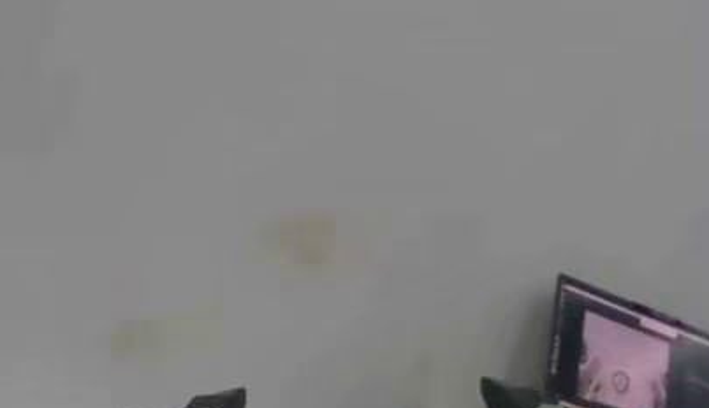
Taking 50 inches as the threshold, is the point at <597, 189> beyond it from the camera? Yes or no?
No

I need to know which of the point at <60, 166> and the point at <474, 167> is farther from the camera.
The point at <474, 167>

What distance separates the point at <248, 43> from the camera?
27.4 inches

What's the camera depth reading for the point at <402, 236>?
29.9 inches

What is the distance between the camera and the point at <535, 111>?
31.7 inches

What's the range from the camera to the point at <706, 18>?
34.6 inches

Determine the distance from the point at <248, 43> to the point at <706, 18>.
26.2 inches

